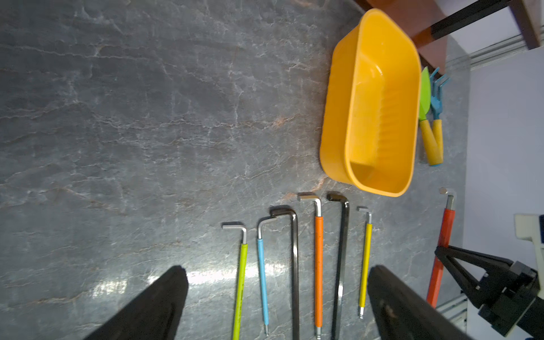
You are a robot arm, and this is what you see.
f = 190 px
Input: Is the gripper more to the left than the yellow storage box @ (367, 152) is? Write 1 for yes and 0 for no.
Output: 1
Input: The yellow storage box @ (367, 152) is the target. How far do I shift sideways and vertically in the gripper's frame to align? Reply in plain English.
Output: The in-plane displacement from the gripper axis to the yellow storage box @ (367, 152) amounts to 17.3 centimetres right and 4.9 centimetres down.
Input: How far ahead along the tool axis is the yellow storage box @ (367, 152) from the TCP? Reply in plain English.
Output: Moving straight along its axis, the tool tip reaches the level of the yellow storage box @ (367, 152) after 26.5 centimetres.
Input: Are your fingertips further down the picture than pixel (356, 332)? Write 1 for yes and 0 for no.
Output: 0.
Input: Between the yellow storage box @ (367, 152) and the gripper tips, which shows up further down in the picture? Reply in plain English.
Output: The gripper tips are further down in the picture.
